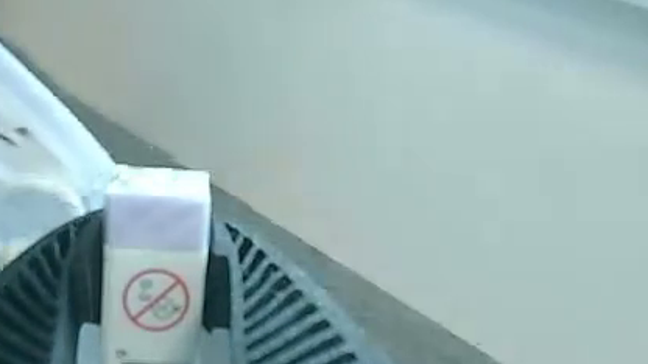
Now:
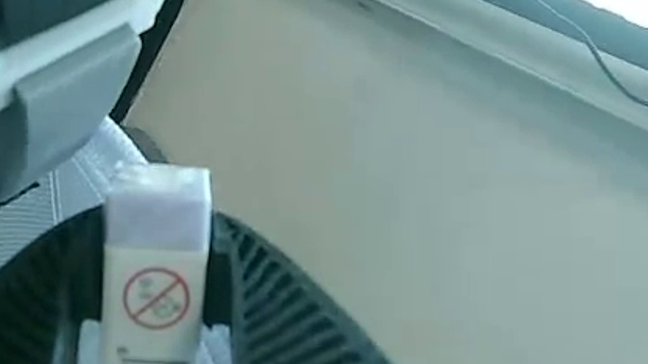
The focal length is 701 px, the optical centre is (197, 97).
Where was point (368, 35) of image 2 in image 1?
out of view
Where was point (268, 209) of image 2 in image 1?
[123, 77]
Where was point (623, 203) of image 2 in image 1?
out of view
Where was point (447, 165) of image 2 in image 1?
[257, 1]
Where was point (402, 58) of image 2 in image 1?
out of view
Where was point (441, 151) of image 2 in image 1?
out of view
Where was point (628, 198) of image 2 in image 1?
out of view
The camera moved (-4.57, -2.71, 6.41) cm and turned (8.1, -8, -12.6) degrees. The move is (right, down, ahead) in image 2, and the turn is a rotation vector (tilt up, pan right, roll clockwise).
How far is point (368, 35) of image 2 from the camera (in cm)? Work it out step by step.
Match in image 1: out of view, so can't triangulate
Depth ≈ 59.1 cm
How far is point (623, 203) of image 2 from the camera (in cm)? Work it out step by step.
Match in image 1: out of view, so can't triangulate
Depth ≈ 44.1 cm
